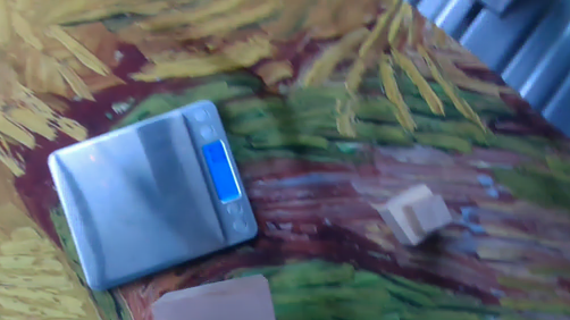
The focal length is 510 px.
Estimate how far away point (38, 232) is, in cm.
37.4
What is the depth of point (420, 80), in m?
0.373
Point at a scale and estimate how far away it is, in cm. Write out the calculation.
Position in the image: (150, 187)
Edge pixels: (68, 224), (235, 167)
Size in the image = √((235 − 68)² + (224 − 167)²) = 176 px
True size ≈ 12.5 cm
Distance from the camera = focal length × true size / size in the image = 510 × 12.5 / 176 = 36.2 cm
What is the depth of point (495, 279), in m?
0.361
